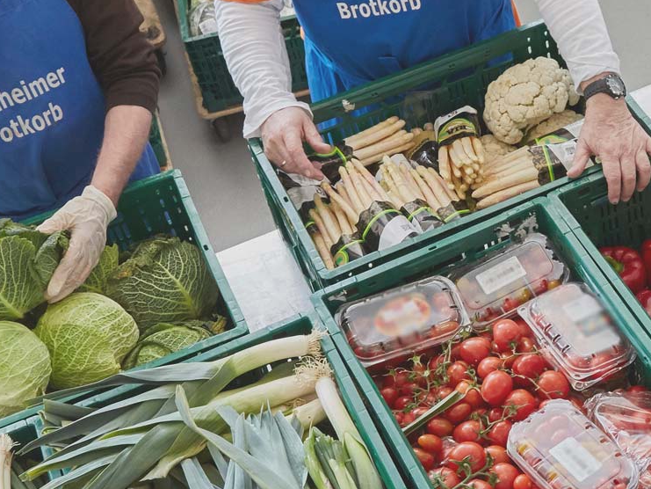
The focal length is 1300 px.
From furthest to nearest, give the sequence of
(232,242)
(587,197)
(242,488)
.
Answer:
(232,242) > (587,197) > (242,488)

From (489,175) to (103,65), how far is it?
1.01 m

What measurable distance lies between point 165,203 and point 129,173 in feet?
0.37

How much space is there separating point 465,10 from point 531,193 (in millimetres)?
716

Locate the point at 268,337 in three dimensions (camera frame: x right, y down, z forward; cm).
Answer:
(-12, 20, 285)

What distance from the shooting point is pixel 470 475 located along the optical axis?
8.52ft

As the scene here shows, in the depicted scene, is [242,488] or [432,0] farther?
[432,0]

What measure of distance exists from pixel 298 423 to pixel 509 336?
49 centimetres

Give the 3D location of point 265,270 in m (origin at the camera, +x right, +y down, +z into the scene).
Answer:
(-0.15, 0.06, 3.40)

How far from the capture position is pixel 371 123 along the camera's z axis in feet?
11.1

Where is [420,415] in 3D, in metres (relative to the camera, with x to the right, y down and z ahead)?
(0.20, 0.35, 2.69)

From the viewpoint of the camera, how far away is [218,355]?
9.36ft

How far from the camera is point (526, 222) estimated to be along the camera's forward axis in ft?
9.68

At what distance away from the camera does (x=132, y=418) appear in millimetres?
2703

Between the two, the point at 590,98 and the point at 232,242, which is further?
the point at 232,242

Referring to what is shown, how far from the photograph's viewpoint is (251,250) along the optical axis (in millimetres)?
3475

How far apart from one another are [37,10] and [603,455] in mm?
1706

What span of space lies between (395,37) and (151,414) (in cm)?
129

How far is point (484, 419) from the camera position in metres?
2.70

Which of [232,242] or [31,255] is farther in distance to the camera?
[232,242]

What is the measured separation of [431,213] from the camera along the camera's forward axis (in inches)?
122

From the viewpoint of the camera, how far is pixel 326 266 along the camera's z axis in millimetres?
3100

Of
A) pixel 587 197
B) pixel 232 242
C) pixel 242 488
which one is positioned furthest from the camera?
pixel 232 242
